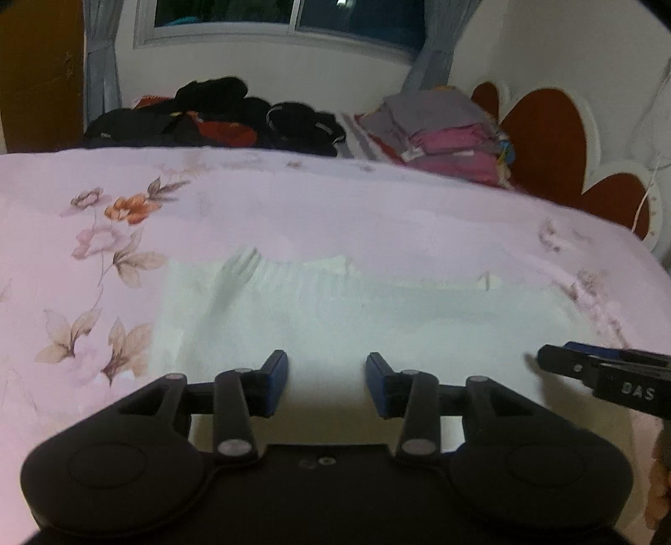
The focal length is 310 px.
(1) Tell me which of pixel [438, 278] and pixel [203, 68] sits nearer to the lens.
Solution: pixel [438, 278]
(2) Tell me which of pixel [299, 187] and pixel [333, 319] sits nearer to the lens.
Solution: pixel [333, 319]
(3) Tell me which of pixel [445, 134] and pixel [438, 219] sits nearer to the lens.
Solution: pixel [438, 219]
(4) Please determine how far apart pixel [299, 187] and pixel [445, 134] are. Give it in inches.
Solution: around 44.3 in
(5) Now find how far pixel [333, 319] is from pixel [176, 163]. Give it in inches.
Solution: around 10.9 in
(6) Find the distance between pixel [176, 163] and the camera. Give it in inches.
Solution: around 12.8 in
